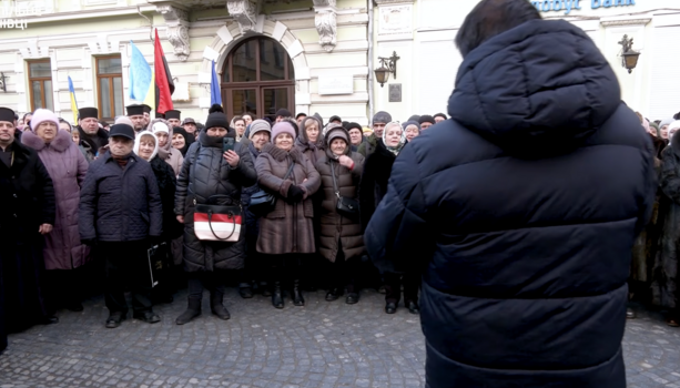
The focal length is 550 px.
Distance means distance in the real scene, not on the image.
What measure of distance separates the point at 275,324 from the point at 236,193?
136 cm

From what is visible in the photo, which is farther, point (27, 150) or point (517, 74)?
point (27, 150)

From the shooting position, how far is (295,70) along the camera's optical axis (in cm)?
1490

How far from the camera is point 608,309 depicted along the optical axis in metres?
1.76

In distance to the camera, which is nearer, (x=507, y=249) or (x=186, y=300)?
(x=507, y=249)

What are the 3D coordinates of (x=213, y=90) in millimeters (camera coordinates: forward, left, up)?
(10842, 2491, 2041)

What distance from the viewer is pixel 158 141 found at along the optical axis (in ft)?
20.6

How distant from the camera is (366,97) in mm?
14436

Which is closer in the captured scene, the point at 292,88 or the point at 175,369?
the point at 175,369

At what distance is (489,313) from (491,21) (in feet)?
2.97

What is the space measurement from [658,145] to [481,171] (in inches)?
203

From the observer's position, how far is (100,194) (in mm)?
5221

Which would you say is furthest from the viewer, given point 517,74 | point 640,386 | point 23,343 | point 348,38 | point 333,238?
point 348,38

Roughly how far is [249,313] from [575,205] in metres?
4.52

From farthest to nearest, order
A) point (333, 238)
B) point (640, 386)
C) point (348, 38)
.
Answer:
1. point (348, 38)
2. point (333, 238)
3. point (640, 386)

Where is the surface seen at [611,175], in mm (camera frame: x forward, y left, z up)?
(1667, -806, 54)

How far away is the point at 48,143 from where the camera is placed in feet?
18.6

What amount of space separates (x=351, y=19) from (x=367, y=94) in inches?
78.9

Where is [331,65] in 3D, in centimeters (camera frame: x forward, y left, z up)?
(1469, 24, 339)

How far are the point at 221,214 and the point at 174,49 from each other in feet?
37.9

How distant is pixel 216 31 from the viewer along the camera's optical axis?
15349 millimetres

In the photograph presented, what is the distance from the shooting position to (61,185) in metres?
5.62

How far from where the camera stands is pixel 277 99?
15.7 meters
